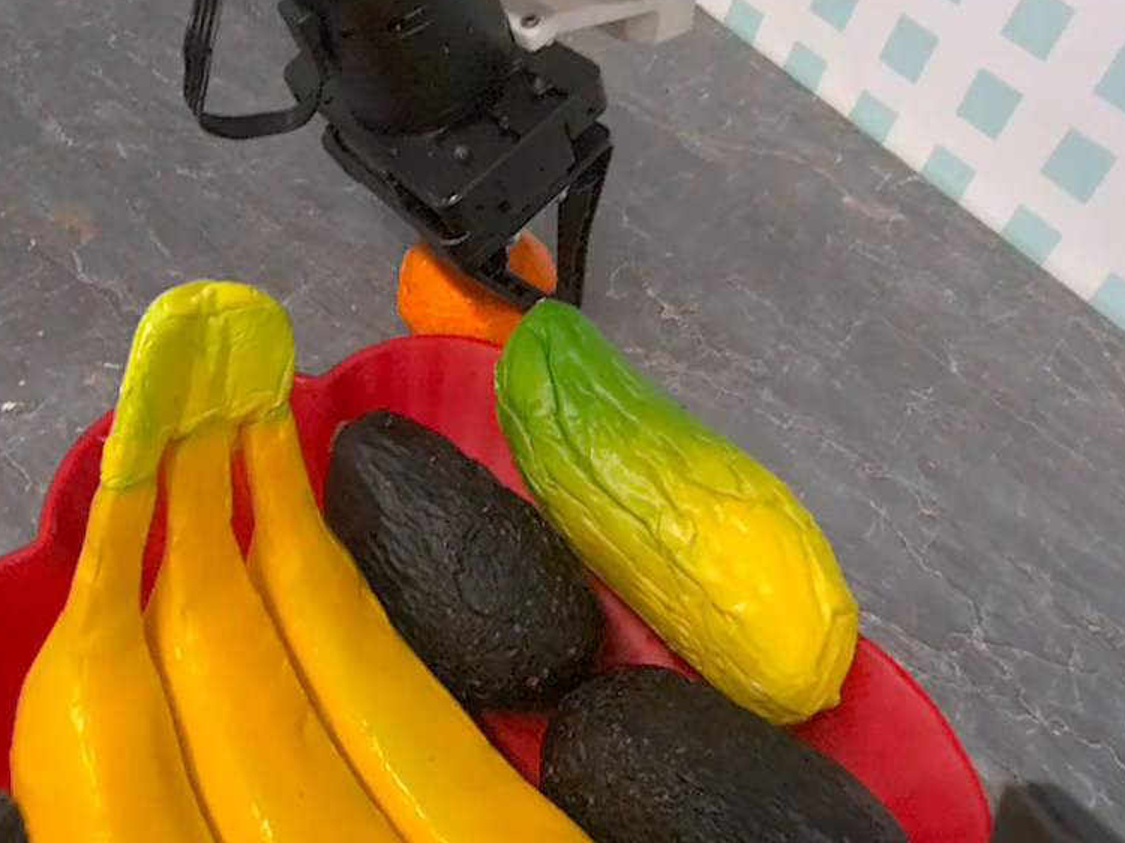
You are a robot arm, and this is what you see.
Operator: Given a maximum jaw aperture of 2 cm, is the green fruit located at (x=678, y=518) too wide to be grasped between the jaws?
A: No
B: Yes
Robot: B
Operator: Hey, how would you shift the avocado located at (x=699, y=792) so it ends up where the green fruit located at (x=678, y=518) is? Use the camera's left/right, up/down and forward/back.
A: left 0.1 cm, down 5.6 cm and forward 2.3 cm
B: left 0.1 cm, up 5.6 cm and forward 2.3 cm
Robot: B
